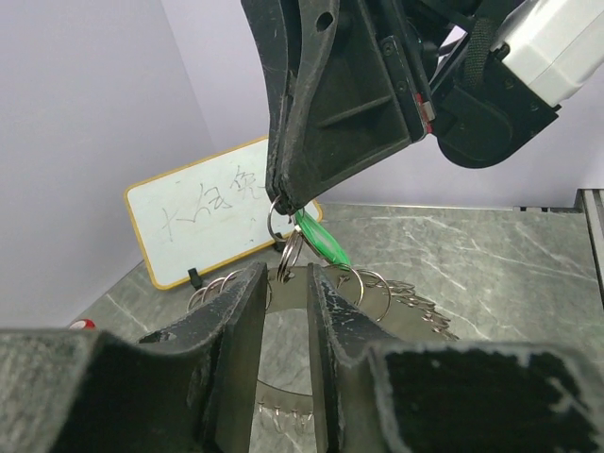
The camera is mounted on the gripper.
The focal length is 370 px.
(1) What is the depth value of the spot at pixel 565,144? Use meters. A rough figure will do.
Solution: ~0.55 meters
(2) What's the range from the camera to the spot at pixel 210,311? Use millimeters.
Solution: ~97 millimeters
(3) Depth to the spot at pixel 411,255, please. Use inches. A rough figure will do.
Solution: ~21 inches
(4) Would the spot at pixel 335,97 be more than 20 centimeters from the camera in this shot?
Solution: No
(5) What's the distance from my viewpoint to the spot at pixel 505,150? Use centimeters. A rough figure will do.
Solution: ~24 centimeters
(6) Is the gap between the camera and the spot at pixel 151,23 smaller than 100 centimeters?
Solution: Yes
